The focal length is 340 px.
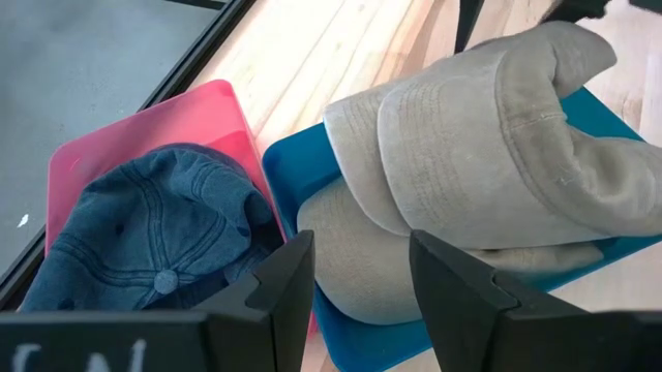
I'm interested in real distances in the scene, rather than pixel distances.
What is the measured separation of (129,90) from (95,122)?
24.3cm

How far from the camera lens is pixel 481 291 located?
6.5 centimetres

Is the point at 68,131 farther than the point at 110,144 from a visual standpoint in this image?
Yes

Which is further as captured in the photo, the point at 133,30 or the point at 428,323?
the point at 133,30

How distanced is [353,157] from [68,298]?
21.4 cm

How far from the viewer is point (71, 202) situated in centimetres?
30.9

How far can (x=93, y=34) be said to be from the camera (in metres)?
2.08

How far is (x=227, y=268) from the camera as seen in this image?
0.25 metres

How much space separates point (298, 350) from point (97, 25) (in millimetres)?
2765

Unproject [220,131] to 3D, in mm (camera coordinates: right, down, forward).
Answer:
(-122, -62, 361)

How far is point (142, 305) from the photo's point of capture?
0.24 metres

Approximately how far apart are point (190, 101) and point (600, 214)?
0.34m

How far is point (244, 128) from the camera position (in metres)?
0.36

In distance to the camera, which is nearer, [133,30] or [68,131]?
[68,131]

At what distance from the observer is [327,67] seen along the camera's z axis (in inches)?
15.67

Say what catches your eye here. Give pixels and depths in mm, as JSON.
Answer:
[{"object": "pink bin", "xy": [134, 129], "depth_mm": 332}, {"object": "blue denim cap", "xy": [155, 243], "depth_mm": 263}]

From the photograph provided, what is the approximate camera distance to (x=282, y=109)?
37.7 cm

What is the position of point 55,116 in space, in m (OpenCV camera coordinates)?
(-1.510, -0.397, 1.795)
